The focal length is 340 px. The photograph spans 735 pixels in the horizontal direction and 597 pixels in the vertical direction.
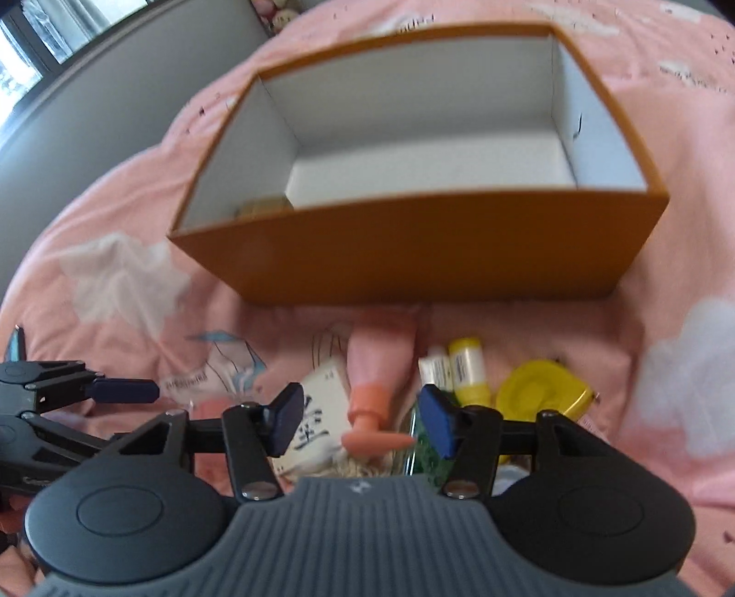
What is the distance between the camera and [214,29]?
1239 mm

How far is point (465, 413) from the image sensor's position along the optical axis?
93 millimetres

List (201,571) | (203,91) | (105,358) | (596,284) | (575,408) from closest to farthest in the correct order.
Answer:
(201,571) → (575,408) → (596,284) → (105,358) → (203,91)

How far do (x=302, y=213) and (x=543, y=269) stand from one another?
0.138 meters

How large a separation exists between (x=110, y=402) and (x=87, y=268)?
0.147 meters

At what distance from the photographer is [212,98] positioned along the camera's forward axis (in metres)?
0.500

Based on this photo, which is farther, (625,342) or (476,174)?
(476,174)

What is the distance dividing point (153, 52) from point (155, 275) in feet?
5.092

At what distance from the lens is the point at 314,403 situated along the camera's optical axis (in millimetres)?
222

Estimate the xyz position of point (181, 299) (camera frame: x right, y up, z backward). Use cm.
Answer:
(-15.0, 0.8, -26.1)

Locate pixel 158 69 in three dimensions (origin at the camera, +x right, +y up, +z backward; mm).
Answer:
(-913, 1079, -1074)

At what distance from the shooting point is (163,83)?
112.2cm

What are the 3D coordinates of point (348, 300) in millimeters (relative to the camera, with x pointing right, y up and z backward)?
(-9, 6, -256)

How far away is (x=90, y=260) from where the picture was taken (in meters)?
0.254

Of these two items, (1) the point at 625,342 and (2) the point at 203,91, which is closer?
(1) the point at 625,342

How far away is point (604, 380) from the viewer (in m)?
0.170

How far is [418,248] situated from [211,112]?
46.8cm

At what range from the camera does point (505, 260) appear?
7.01 inches

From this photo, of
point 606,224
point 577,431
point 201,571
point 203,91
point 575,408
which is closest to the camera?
point 201,571

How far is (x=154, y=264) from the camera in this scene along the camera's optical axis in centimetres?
26.3

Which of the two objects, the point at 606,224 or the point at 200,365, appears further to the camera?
the point at 200,365

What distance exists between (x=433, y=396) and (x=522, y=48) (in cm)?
30.7

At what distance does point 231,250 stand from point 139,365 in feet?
0.427
